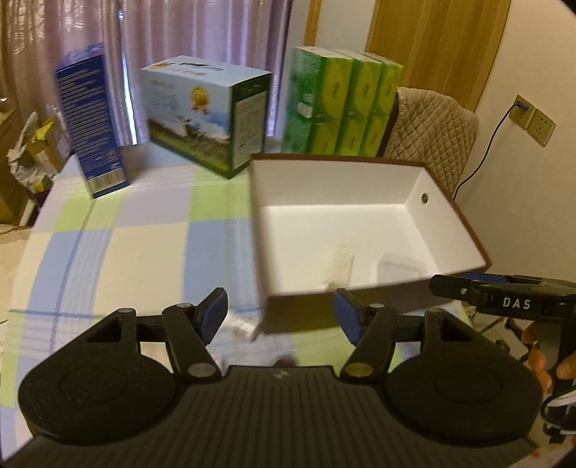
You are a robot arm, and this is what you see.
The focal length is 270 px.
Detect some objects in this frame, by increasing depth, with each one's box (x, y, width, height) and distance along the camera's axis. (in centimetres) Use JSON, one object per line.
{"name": "blue cardboard box", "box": [55, 43, 74, 155], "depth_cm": 28.7}
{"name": "green yellow box", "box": [288, 47, 64, 76], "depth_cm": 41.1}
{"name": "clear plastic container", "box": [377, 253, 51, 31], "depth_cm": 43.2}
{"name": "green yellow box", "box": [335, 50, 48, 68], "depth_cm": 44.2}
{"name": "blue cardboard box", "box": [141, 56, 130, 122], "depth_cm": 44.6}
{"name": "green yellow box", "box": [364, 53, 40, 63], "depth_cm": 47.2}
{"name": "green yellow box", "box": [282, 113, 59, 42], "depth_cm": 50.8}
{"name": "white open box", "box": [251, 154, 239, 177], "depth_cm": 51.2}
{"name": "green yellow box", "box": [334, 117, 35, 39], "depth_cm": 54.2}
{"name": "green yellow box", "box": [359, 114, 31, 43], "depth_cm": 57.5}
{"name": "beige quilted chair", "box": [382, 87, 96, 106], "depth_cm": 67.0}

